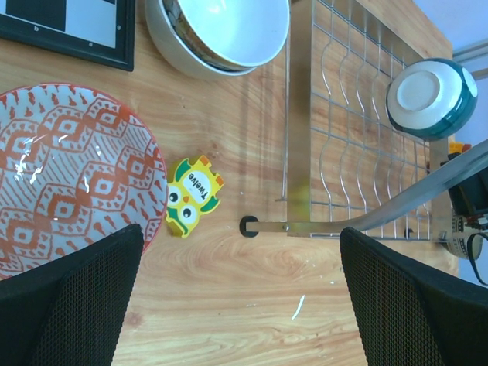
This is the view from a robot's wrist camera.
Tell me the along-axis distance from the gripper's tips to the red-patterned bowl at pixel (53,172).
6.8 cm
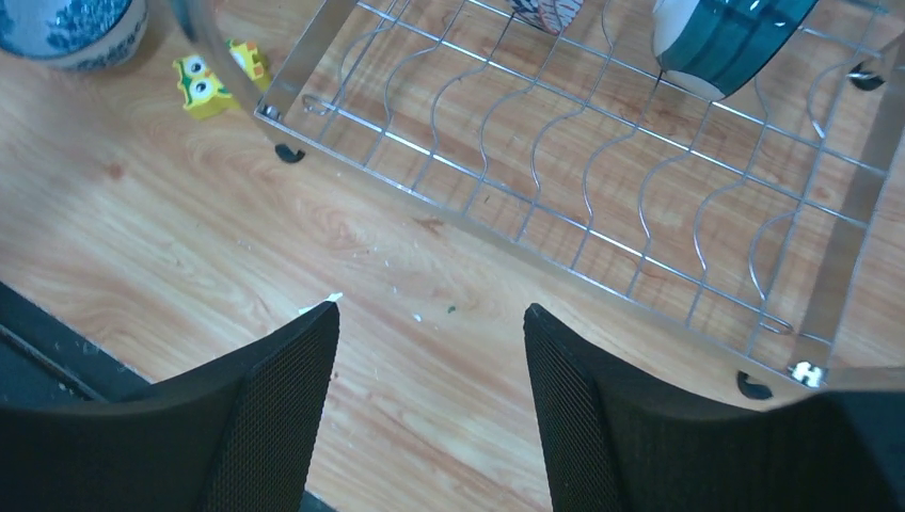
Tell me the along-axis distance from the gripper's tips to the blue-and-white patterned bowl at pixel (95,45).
25.0 cm
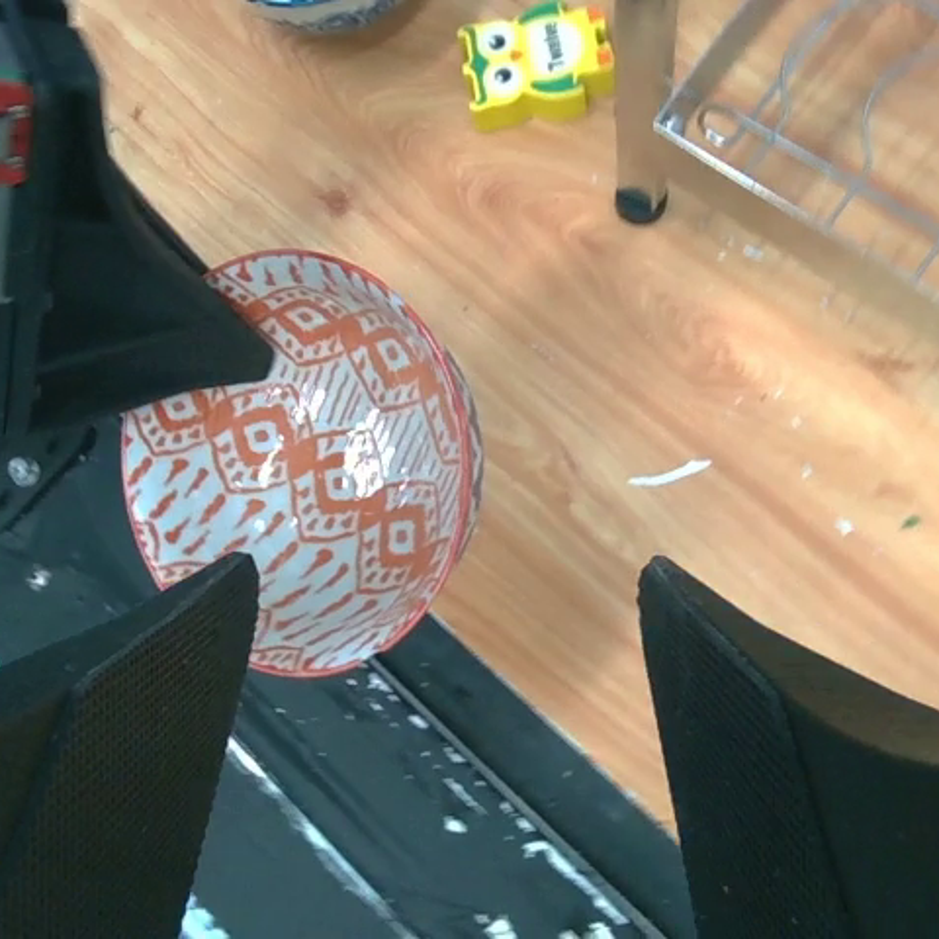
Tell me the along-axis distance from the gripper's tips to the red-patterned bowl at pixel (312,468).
9.4 cm
